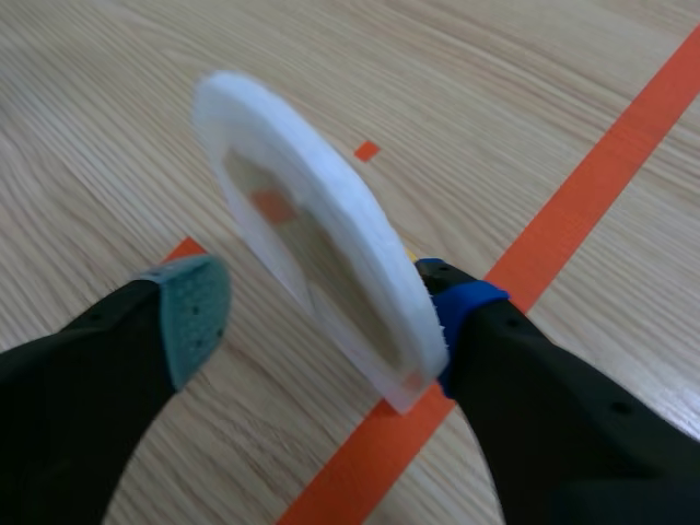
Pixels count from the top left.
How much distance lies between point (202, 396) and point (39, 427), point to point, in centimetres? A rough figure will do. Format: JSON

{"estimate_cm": 8}

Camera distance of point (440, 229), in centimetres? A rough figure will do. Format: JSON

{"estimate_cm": 17}

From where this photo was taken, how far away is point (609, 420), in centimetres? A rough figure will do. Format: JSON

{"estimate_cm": 7}

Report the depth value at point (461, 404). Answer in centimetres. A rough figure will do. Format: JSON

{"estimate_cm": 11}

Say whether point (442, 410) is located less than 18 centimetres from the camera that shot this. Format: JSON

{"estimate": true}

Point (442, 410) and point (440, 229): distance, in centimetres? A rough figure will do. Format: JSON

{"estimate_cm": 7}

